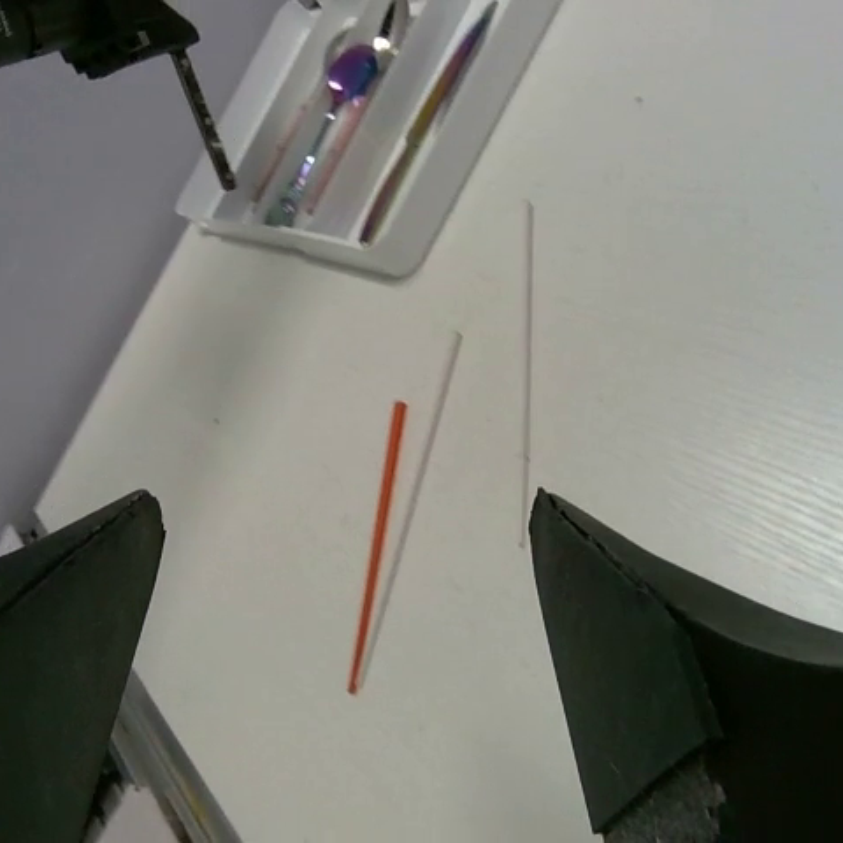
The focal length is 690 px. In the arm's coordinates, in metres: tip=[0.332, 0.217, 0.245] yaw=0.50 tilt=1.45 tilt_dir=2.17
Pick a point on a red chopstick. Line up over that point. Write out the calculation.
Red chopstick: pixel (399, 408)
Where the gripper would land: (686, 671)
Error right in the image ≈ -0.146 m
Error up in the image ≈ 0.188 m
Image right, in the arm's axes = (cos(yaw), sin(yaw)) = (cos(0.50), sin(0.50)) = (0.878, 0.479)
Image up, in the arm's axes = (-sin(yaw), cos(yaw)) = (-0.479, 0.878)
Move = error right * image right + error up * image up = -0.146 * (0.878, 0.479) + 0.188 * (-0.479, 0.878) = (-0.218, 0.095) m
New position = tip + move = (0.332, 0.217) + (-0.218, 0.095) = (0.114, 0.312) m
Distance to move = sqrt((-0.218)^2 + 0.095^2) = 0.238 m
Lined up already (within 0.02 m)? 0.238 >= 0.02, so no
